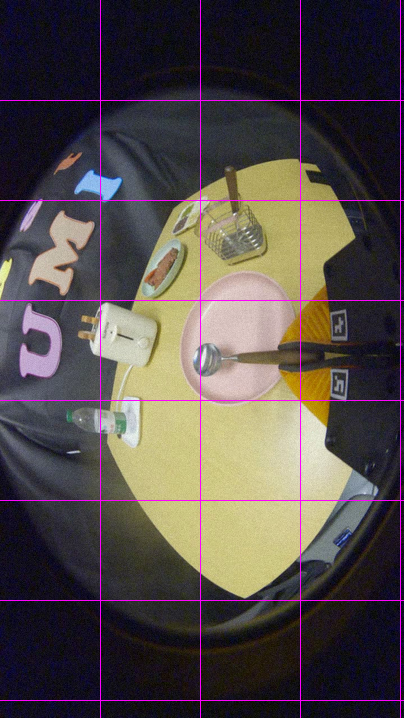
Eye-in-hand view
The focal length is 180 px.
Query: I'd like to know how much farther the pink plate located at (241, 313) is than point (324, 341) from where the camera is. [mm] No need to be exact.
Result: My estimate is 194 millimetres.
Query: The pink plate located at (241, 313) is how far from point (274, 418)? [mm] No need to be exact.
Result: approx 162 millimetres
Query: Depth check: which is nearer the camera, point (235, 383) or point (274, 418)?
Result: Point (274, 418).
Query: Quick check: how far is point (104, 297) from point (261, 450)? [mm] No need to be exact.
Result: Looks like 778 millimetres.
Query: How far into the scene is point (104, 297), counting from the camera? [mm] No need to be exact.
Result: It's roughly 602 millimetres from the lens.
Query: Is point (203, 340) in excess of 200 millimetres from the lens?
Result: yep
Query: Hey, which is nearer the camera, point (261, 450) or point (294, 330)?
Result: The nearer one is point (294, 330).
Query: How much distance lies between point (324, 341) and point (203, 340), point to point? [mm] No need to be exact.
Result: 250 millimetres or so.
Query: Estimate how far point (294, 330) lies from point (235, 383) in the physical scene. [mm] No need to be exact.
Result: Just about 151 millimetres.
